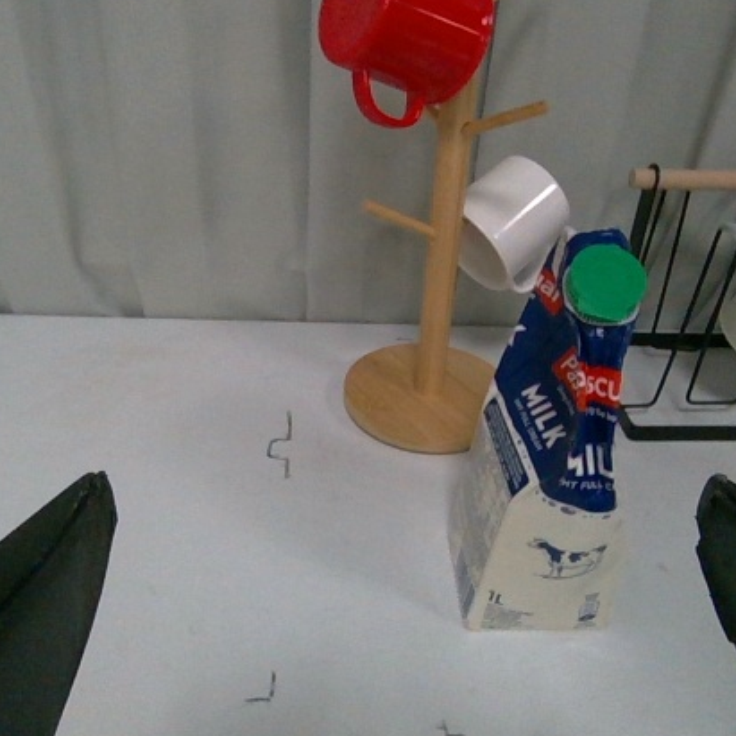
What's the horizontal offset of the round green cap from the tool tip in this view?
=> right 10.1 centimetres
